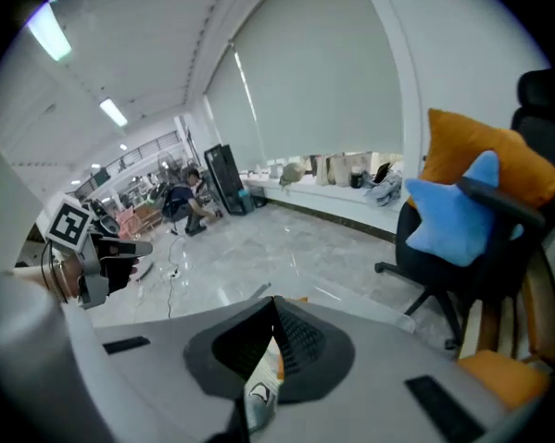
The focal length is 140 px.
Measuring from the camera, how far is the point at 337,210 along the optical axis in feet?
4.00

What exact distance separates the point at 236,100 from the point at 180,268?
2.45 meters

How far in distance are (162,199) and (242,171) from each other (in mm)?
1631

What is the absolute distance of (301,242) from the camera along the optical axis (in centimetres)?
120.4

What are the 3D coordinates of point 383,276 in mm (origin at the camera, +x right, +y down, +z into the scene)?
(662, 333, 724)

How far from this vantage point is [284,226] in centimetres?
150.0

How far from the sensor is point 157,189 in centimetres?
150.9

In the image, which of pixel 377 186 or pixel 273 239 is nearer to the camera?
pixel 377 186

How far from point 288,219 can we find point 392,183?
42.19 inches

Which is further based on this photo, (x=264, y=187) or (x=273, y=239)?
(x=264, y=187)

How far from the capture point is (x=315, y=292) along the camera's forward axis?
21.36 inches

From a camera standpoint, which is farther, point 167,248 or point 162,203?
point 167,248

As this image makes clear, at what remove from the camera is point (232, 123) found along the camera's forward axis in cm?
214.6

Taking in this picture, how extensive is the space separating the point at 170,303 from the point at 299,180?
172.2cm

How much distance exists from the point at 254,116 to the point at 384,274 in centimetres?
224.9

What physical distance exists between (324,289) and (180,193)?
6.581ft

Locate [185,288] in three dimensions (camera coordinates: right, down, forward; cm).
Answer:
(-80.9, 58.1, 102.7)

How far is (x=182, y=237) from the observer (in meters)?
1.95

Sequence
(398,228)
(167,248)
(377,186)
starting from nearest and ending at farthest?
(398,228) < (377,186) < (167,248)

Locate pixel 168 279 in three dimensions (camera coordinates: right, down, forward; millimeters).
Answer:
(-1131, 593, 1159)

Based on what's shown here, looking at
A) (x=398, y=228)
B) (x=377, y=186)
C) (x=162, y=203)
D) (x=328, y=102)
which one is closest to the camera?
(x=398, y=228)

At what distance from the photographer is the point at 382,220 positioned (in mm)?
912

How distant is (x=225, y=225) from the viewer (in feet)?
6.22
